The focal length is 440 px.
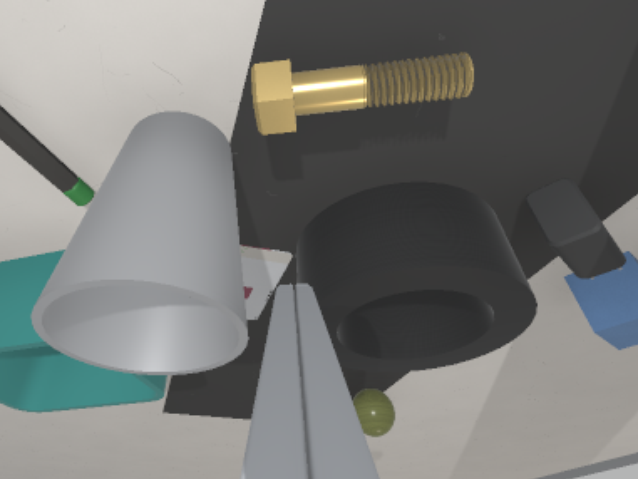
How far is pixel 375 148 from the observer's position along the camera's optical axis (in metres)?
0.196

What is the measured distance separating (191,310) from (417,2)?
140 millimetres

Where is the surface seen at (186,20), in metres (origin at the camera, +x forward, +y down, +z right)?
(0.140, -0.077, -0.047)

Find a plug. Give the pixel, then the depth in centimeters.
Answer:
[575,230], 20.9 centimeters

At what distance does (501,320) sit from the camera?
23.2 centimetres

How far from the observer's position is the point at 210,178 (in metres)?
0.152

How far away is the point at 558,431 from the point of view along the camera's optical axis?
0.593 meters

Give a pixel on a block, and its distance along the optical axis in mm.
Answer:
(627, 305), 273 mm

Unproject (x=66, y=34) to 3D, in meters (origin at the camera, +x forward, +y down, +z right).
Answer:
(0.138, -0.074, -0.091)

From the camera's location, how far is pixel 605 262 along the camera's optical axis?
22.5 centimetres

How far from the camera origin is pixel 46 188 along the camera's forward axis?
0.198 metres

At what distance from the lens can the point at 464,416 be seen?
0.531 meters

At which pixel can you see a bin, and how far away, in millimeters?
[27, 372], 289 millimeters

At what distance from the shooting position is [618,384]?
46.8cm

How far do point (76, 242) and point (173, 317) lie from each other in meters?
0.056

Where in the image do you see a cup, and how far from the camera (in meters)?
(154, 243), 0.120 meters

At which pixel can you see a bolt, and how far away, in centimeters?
(352, 87), 14.7 centimeters
